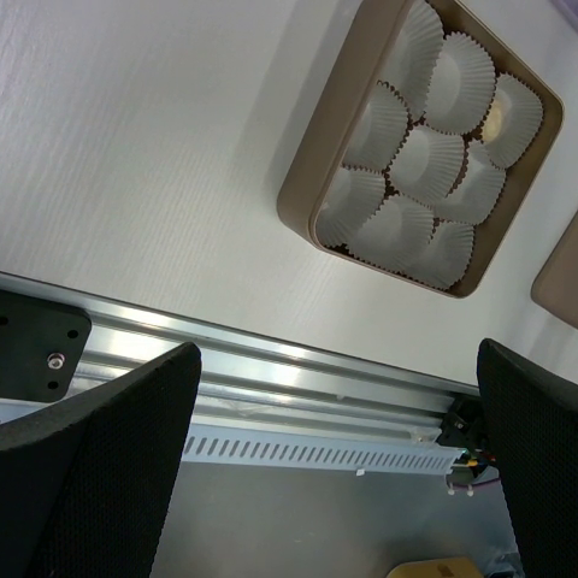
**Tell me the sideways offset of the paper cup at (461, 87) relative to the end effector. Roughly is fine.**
0.10 metres right

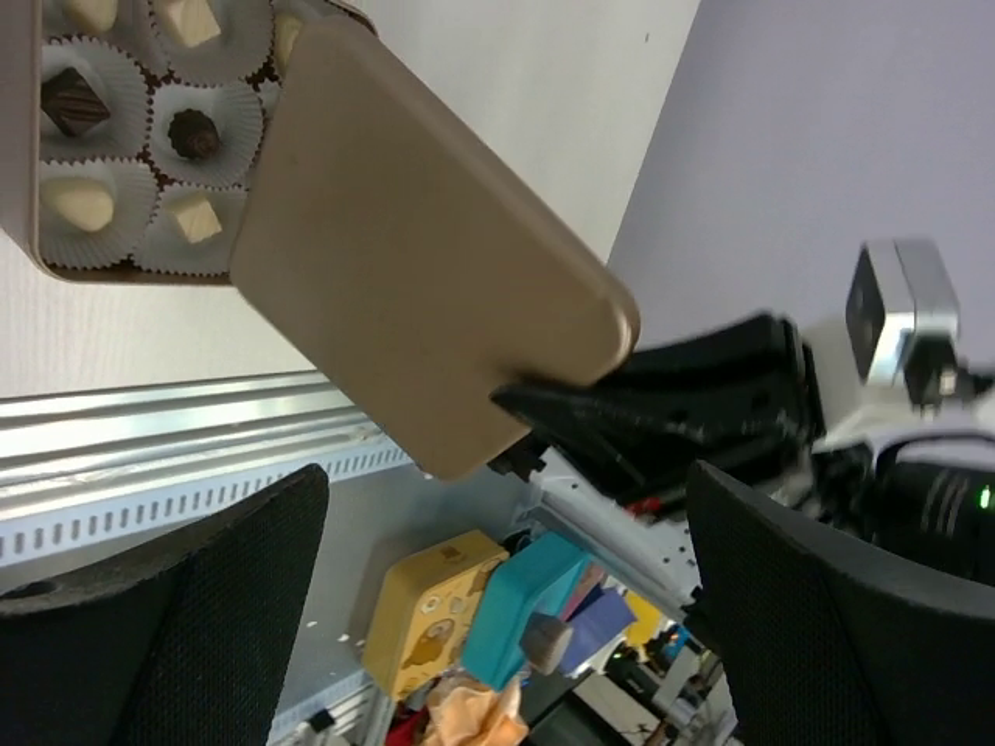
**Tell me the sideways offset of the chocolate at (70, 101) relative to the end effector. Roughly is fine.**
0.23 metres left

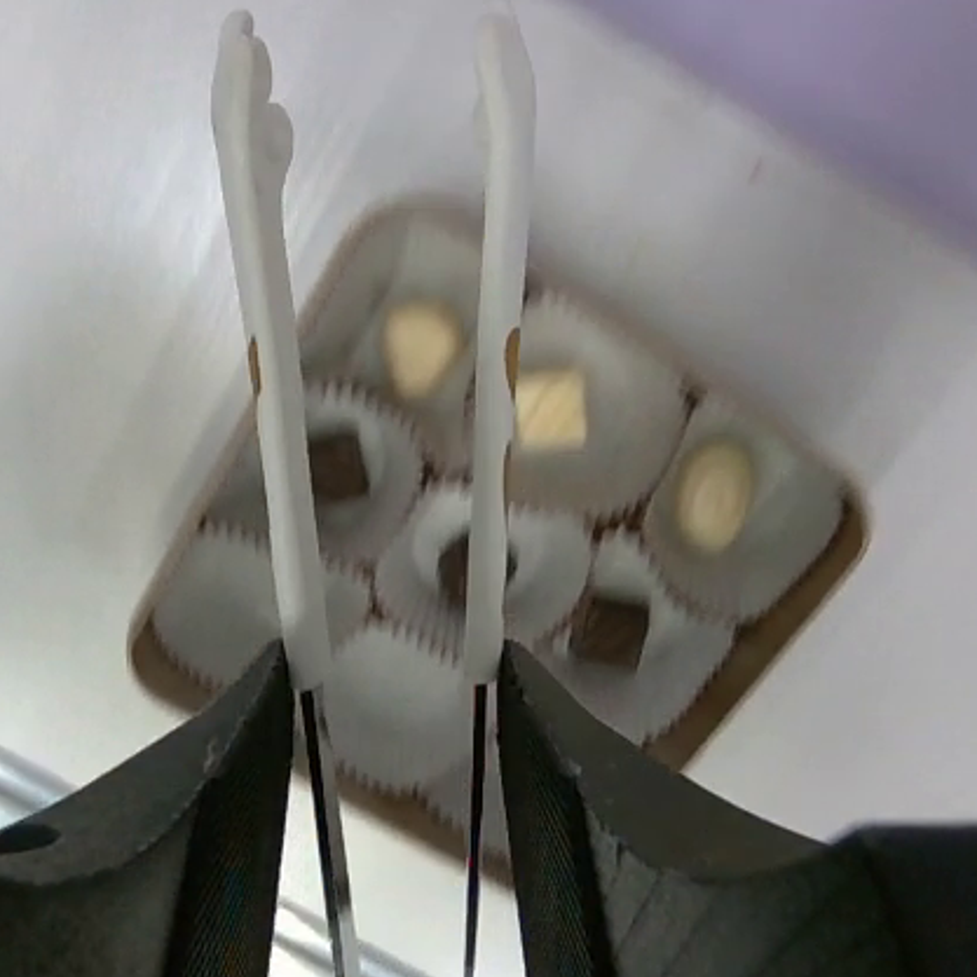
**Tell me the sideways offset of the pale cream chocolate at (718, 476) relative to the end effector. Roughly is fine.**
0.11 metres right

